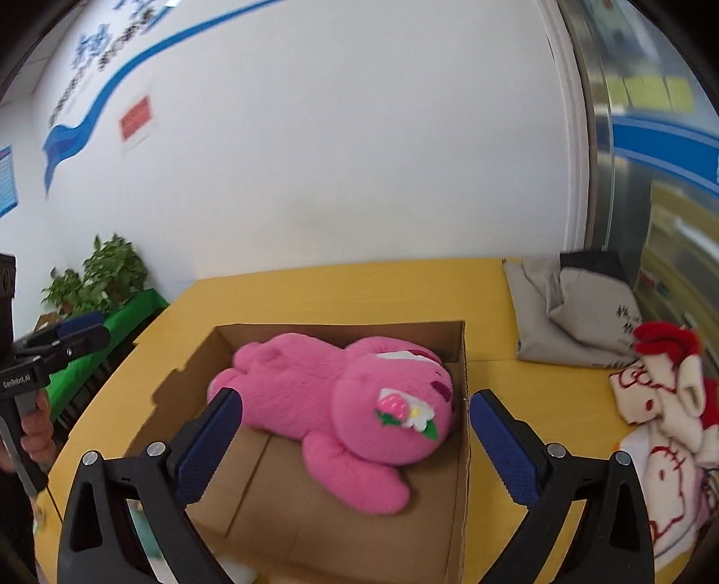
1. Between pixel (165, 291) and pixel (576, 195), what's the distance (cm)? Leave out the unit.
162
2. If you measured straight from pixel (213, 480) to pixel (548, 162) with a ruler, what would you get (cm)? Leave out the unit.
97
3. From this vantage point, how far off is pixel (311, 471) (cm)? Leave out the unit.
28
